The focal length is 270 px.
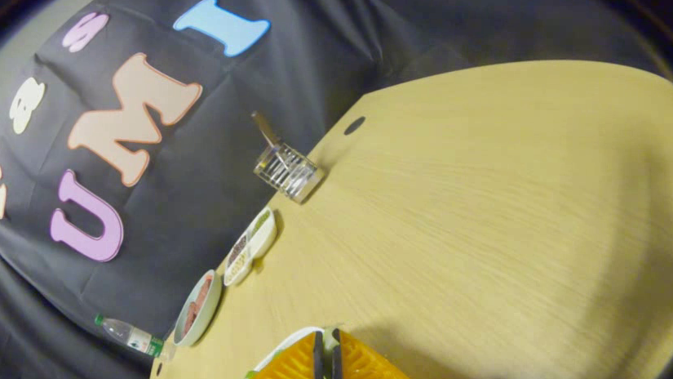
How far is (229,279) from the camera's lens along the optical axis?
41.6 centimetres

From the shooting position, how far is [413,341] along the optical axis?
12.4cm

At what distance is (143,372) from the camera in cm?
57.1

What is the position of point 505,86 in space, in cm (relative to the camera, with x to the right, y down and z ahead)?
(18.8, -14.4, 23.9)

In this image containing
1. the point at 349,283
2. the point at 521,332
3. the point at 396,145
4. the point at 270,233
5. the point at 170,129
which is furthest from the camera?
the point at 170,129

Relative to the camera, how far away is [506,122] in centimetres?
19.9

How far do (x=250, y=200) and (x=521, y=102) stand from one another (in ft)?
2.311

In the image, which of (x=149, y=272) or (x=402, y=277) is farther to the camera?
(x=149, y=272)

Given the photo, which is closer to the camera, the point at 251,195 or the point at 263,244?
the point at 263,244

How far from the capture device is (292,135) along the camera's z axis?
2.444 feet

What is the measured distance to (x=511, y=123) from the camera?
0.193 metres

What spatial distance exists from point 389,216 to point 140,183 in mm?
733

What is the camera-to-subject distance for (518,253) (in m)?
0.118

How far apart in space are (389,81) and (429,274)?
0.754m

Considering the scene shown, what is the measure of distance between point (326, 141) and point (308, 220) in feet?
1.031

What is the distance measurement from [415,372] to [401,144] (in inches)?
10.87

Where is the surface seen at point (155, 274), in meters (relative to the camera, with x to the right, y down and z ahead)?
(-0.585, 0.283, 0.674)

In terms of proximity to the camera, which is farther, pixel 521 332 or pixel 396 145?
pixel 396 145

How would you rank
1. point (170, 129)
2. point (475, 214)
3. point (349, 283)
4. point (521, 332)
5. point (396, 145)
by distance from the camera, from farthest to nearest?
point (170, 129)
point (396, 145)
point (349, 283)
point (475, 214)
point (521, 332)

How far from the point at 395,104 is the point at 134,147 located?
0.697 metres

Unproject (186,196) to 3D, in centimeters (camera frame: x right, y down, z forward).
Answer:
(-42.9, 0.7, 68.5)

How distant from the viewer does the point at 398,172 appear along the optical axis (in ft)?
0.913

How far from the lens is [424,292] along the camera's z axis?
14.8cm
